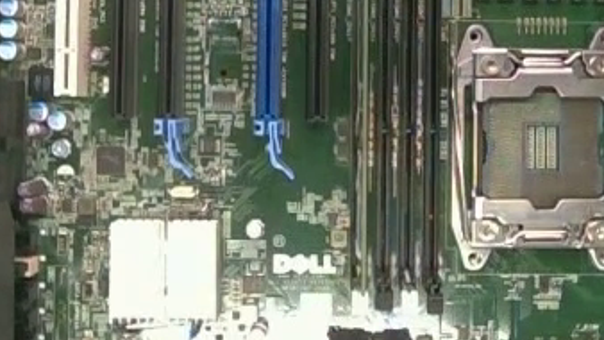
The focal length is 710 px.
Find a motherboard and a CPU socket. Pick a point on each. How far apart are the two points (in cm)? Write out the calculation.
Motherboard: at (377, 65), depth: about 30.0 cm
CPU socket: at (544, 179), depth: about 29.7 cm
Gap across the image: about 8.5 cm
Depth gap = 30.0 - 29.7 = 0.3 cm
Total distance = sqrt(gap across the image^2 + depth gap^2) = sqrt(8.5^2 + 0.3^2) = 8.5 cm
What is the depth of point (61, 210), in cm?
29.8
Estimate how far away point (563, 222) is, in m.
0.295
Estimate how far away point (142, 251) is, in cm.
28.9
